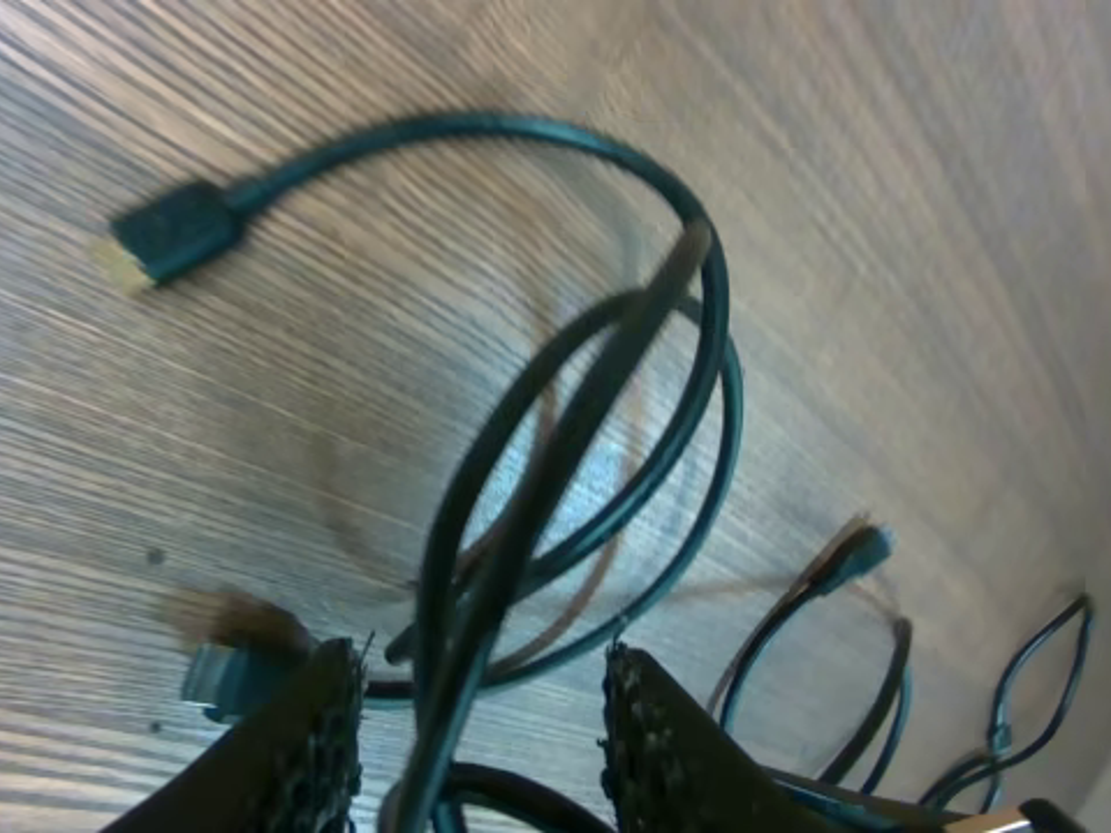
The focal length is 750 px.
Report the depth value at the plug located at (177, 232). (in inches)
Roughly 5.7 inches from the viewpoint.

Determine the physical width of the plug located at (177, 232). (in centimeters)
Maybe 1.4 centimeters.

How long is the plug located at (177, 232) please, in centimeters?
Maybe 2.7 centimeters.

